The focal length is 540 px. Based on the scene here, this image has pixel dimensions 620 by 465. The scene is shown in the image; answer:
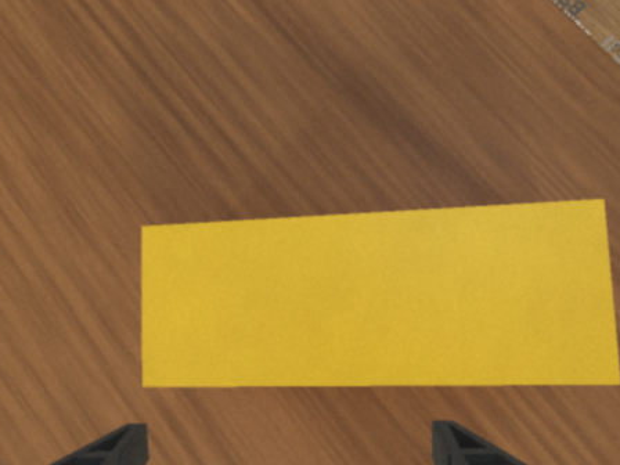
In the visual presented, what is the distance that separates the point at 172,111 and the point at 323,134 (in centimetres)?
8.3

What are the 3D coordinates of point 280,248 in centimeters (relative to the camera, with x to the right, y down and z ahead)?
(-1.1, 0.6, 20.1)

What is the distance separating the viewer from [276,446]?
0.262 m

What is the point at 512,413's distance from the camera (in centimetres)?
24.5

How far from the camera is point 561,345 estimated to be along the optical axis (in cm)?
18.0

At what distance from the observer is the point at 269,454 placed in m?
0.262

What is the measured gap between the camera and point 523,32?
0.859 ft

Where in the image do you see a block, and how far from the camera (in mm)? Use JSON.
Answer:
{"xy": [382, 299], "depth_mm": 192}

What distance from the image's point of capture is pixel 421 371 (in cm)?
18.7

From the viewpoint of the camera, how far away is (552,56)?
0.258m

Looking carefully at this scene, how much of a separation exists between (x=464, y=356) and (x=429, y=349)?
12 mm

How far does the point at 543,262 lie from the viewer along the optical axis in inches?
7.25

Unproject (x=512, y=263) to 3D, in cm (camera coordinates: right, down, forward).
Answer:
(7.0, 1.1, 18.6)

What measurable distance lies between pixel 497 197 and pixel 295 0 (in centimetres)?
14.5
